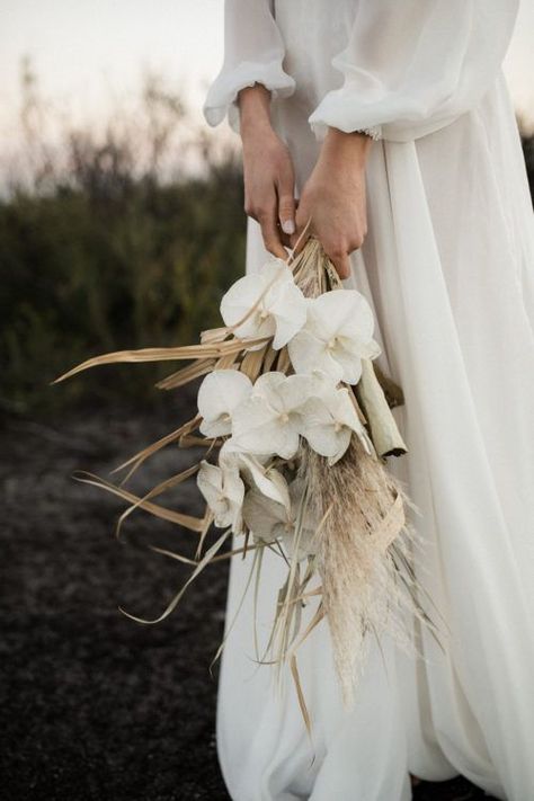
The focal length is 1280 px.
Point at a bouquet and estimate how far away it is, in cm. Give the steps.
Position in the image: (294, 460)
Endpoints: (254, 274), (348, 703)
Size in pixels = √((348 − 254)² + (703 − 274)²) = 439 px
Physical size ≈ 46.9 cm
Distance from the camera = focal length × physical size / size in pixels = 1280 × 46.9 / 439 = 136.7 cm
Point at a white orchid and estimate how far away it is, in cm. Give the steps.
Position in the image: (335, 336)
Endpoints: (310, 372), (358, 292)
Size in pixels = √((358 − 310)² + (372 − 292)²) = 93 px
Physical size ≈ 10.0 cm
Distance from the camera = focal length × physical size / size in pixels = 1280 × 10.0 / 93 = 137.6 cm
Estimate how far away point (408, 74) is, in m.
1.422
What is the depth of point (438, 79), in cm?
140.7
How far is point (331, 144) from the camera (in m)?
1.430
